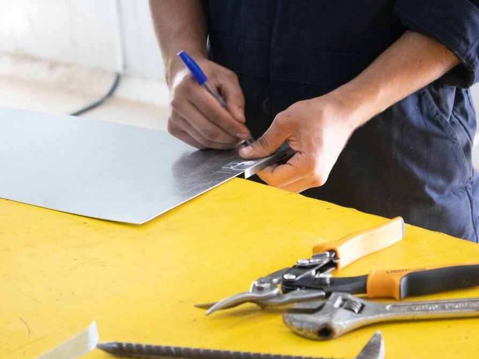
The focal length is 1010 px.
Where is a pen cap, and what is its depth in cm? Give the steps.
Pixel: (193, 67)
Edge pixels: (180, 51), (204, 82)
Apparent size = sqrt((204 - 180)^2 + (82 - 51)^2) = 39 px
True size ≈ 4.3 cm
Distance = focal length * true size / apparent size = 1010 * 4.3 / 39 = 111.4 cm
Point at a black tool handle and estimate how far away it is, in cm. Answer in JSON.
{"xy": [402, 281], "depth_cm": 81.6}
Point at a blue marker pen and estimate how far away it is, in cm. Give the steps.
Pixel: (204, 83)
Edge pixels: (180, 51), (252, 142)
Apparent size = sqrt((252 - 180)^2 + (142 - 51)^2) = 116 px
True size ≈ 12.7 cm
Distance = focal length * true size / apparent size = 1010 * 12.7 / 116 = 110.6 cm
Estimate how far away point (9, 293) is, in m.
0.86
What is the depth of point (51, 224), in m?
0.95
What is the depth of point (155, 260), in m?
0.89
